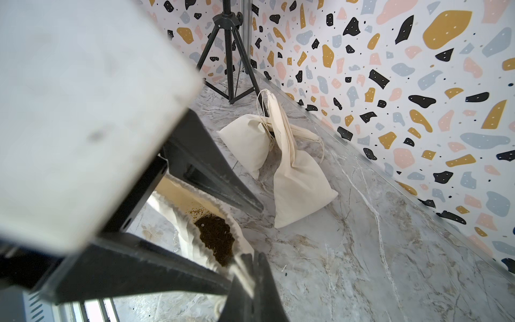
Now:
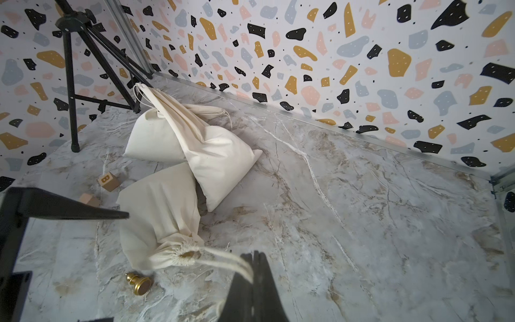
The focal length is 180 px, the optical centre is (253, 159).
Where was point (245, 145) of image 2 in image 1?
[327, 182]
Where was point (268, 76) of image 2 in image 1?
[365, 120]
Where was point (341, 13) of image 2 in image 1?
[489, 105]
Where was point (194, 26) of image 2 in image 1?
[313, 48]
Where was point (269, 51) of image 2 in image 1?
[381, 102]
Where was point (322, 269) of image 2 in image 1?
out of view
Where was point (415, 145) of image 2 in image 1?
[504, 260]
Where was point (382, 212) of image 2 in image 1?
[446, 315]
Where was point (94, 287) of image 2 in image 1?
[170, 245]
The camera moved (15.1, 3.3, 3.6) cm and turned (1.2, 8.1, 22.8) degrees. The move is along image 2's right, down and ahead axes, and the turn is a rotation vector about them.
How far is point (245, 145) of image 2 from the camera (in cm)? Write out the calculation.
In image 1: (327, 182)
Lens distortion: small
With the camera's turn undone = (327, 182) rotated by (-1.2, -8.1, -22.8) degrees = (303, 160)
Parallax in x = 303 − 245 = 58 px
Pixels from centre = 303 − 253 = 50 px
Depth = (focal length × move right − pixels from centre × move ahead) / parallax = (180 × 15.1 − 50 × 3.6) / 58 = (2718 − 180) / 58 = 2538 / 58 = 43.8 cm
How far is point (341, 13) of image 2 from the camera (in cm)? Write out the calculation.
In image 1: (489, 105)
Lens distortion: small, but non-square pixels can throw off triangulation
Estimated depth ≈ 37.2 cm
